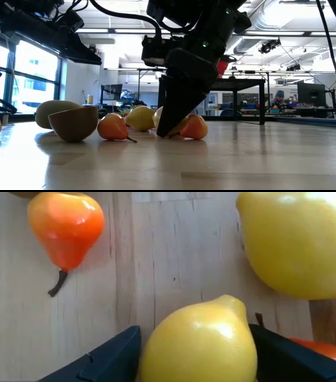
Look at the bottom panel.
Prompt: Up-down offset from the TCP line to the orange pear-shaped fruit at (65,221), per the wrist camera (inches)? A rough figure will do. Format: JSON Count down as positive.
Response: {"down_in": -2}

Prompt: Test item: indicate whether the orange pear-shaped fruit at (65,221) is located left or right of the gripper. Format: JSON
Response: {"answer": "left"}

Prompt: How far away from the viewer does the orange pear-shaped fruit at (65,221) sit (inches)? A rough figure will do. Format: JSON
Response: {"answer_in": 3}

